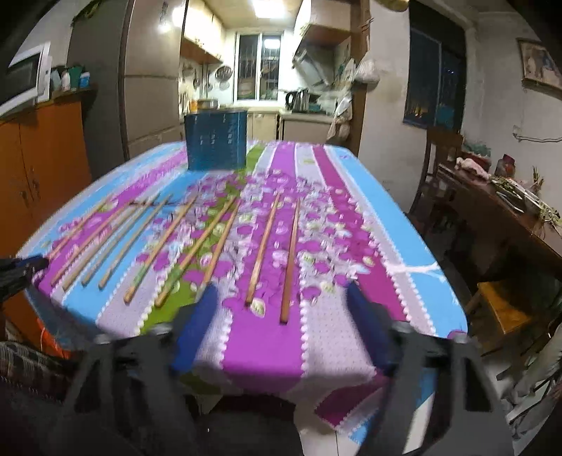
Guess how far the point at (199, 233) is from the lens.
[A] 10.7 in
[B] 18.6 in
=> A
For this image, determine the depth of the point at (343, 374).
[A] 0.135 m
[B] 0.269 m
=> A
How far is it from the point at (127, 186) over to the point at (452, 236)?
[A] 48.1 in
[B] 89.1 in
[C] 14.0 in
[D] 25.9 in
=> B
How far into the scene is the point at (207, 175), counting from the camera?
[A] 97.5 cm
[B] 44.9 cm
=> B
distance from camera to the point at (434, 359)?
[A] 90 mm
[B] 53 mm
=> B
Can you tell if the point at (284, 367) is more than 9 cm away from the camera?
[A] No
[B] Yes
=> B
